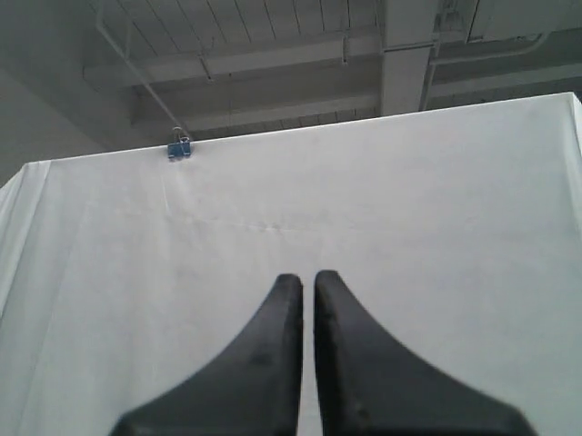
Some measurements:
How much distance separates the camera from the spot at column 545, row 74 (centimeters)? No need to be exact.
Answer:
~319 cm
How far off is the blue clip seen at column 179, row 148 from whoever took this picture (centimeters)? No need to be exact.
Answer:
~94 cm
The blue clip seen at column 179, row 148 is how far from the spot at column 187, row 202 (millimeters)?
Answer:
~114 mm
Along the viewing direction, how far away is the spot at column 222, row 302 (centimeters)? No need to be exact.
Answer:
~87 cm
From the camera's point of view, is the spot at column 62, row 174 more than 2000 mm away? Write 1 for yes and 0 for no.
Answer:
0
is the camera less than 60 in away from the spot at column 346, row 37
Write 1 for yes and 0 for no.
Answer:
0
